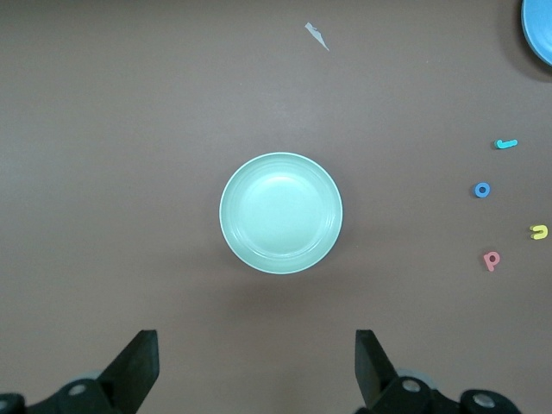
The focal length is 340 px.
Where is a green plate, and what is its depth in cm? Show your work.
Position in the image: (280, 202)
Endpoints: (219, 213), (341, 213)
Span in the image = 341 - 219 = 122 px
Actual span: about 19.6 cm
Depth = focal length * actual span / span in the image = 340 * 19.6 / 122 = 54.6 cm
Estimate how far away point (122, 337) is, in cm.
58.6
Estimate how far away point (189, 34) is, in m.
0.530
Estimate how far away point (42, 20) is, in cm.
52.8
